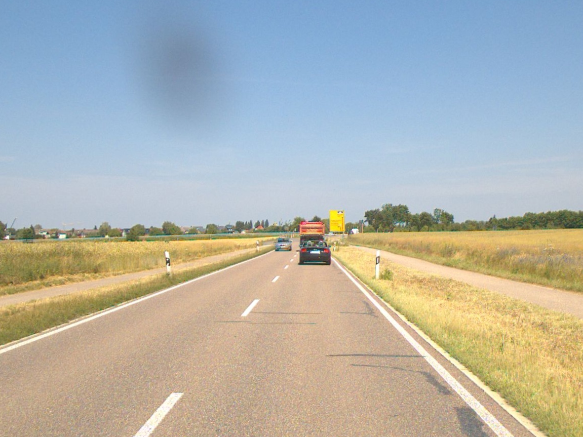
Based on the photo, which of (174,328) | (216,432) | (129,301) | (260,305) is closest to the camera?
(216,432)

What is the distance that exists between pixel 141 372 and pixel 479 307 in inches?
421

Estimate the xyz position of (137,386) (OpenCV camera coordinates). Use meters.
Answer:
(-1.56, 1.63, 8.36)

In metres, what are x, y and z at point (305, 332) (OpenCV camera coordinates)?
(0.22, 1.74, 13.07)

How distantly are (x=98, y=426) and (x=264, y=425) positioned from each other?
4.36ft

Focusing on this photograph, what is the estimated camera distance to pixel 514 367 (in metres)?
9.05

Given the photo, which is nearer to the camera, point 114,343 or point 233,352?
point 233,352

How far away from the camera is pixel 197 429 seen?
653 centimetres

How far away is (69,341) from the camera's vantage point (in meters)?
12.1

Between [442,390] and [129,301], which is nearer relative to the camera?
[442,390]

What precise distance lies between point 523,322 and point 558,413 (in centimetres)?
817

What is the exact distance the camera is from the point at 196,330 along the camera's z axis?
13367 mm

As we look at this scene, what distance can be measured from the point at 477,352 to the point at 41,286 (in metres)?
23.2

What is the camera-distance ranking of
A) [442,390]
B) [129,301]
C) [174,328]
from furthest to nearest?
[129,301] > [174,328] > [442,390]

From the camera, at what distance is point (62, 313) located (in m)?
15.4

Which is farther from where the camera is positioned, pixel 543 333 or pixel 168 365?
pixel 543 333

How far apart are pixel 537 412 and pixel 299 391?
2.34 meters

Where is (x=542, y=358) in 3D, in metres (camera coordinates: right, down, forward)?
(3.11, 1.66, 9.97)

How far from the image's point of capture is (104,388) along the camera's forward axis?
8.24 meters

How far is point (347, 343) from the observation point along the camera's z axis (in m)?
11.9

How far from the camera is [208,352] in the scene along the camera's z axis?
10.8 meters

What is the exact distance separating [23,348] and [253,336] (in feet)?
11.0

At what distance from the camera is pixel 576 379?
27.6 feet
